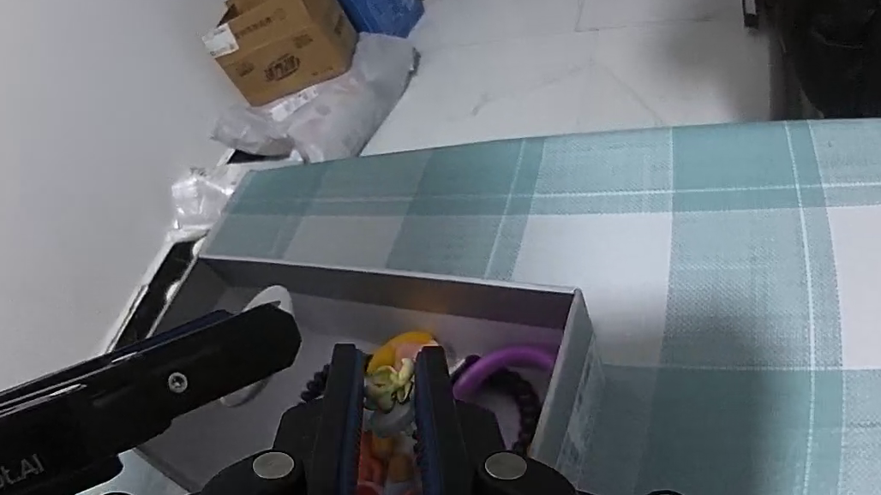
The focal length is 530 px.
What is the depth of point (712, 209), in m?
0.20
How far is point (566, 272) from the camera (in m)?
0.22
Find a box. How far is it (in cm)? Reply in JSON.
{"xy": [283, 35], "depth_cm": 103.1}
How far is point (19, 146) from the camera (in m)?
0.80
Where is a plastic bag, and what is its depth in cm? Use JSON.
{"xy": [335, 116], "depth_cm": 103.9}
